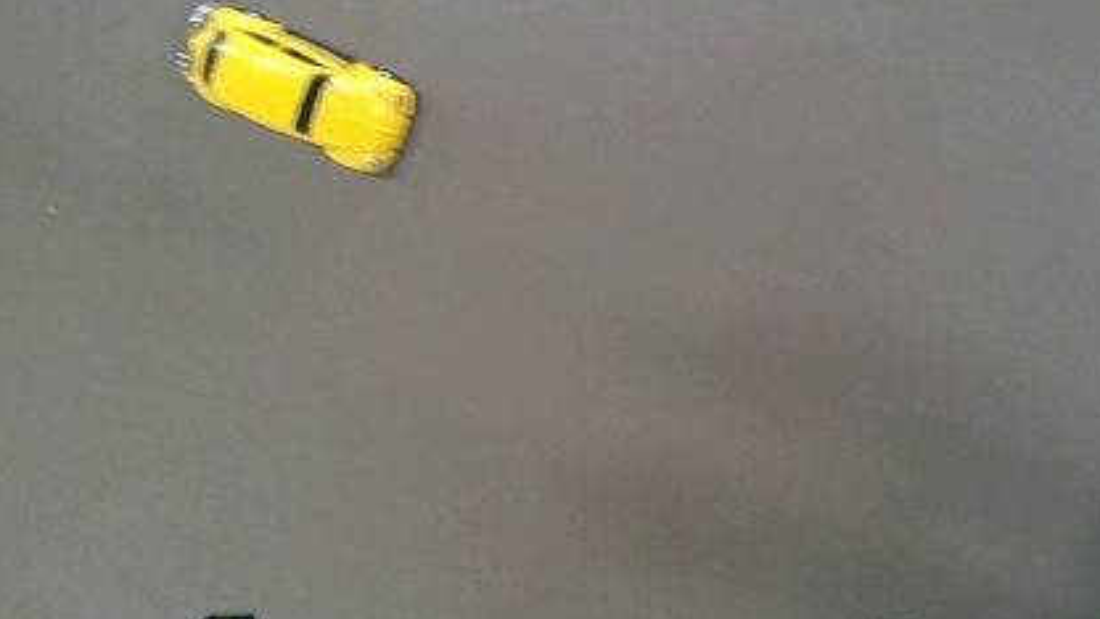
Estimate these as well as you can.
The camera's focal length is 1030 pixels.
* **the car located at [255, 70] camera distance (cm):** 45.6
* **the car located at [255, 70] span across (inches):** 1.8
